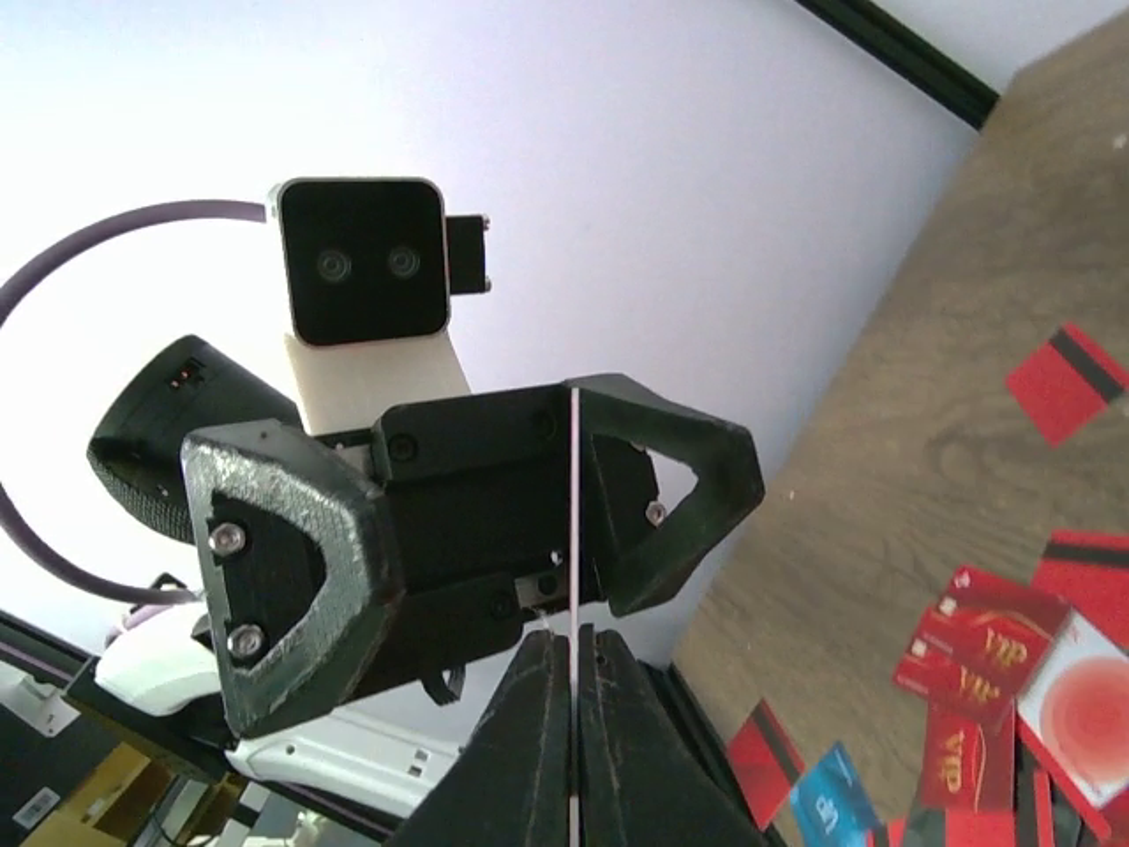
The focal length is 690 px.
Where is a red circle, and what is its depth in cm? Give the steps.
Position in the image: (1084, 715)
Edges: (1084, 660), (1084, 779)
Size in pixels = 779 - 660 = 119 px
Physical size ≈ 5.2 cm
Depth = focal length × physical size / size in pixels = 690 × 5.2 / 119 = 30.2 cm
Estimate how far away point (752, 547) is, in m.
0.68
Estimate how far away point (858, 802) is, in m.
0.39
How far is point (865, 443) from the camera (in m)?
0.59
